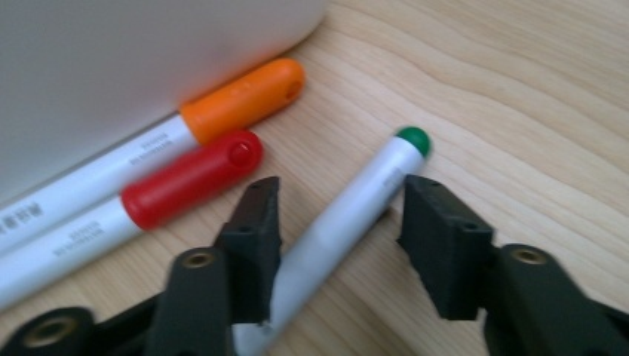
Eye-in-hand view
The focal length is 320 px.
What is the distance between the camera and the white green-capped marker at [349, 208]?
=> 103 mm
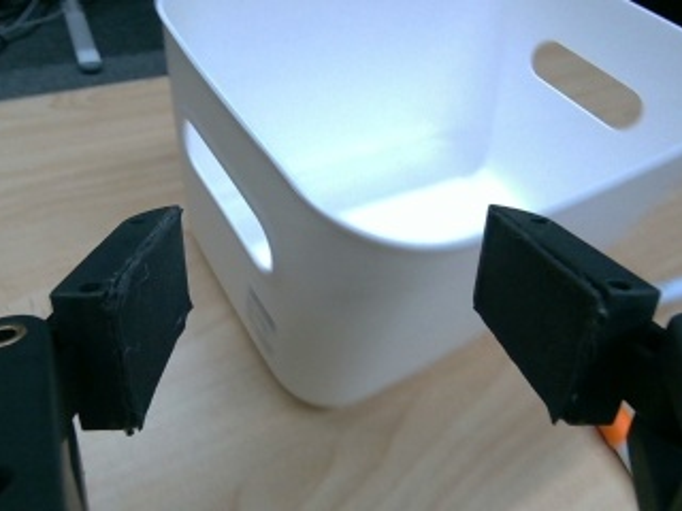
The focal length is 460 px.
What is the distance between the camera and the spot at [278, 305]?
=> 197 mm
